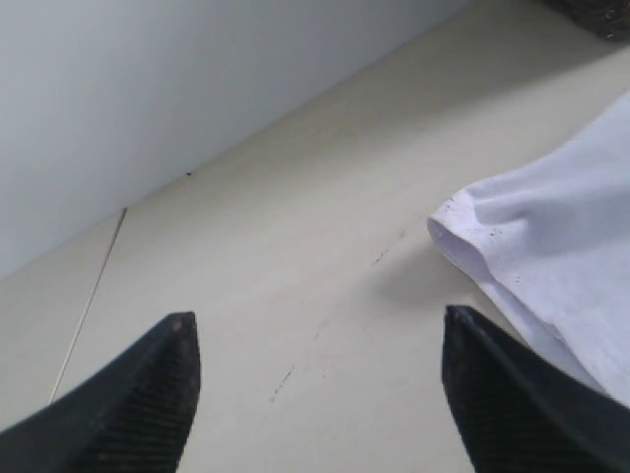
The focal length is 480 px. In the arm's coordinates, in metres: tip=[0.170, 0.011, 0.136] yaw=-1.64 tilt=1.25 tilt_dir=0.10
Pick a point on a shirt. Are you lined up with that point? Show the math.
Shirt: at (551, 227)
Where the gripper would land, going straight down: below the picture
Gap right in the picture: about 0.083 m
Gap up in the picture: about 0.161 m
Picture right, in the arm's axes = (cos(yaw), sin(yaw)) = (cos(-1.64), sin(-1.64)) = (-0.069, -0.998)
Picture up, in the arm's axes = (-sin(yaw), cos(yaw)) = (0.998, -0.069)
Move = gap right * picture right + gap up * picture up = 0.083 * (-0.069, -0.998) + 0.161 * (0.998, -0.069) = (0.155, -0.094) m
New position = tip + move = (0.170, 0.011) + (0.155, -0.094) = (0.325, -0.083) m
Length of the move = sqrt(0.155^2 + (-0.094)^2) = 0.181 m
Lined up (within 0.02 m)? 0.181 >= 0.02, so no
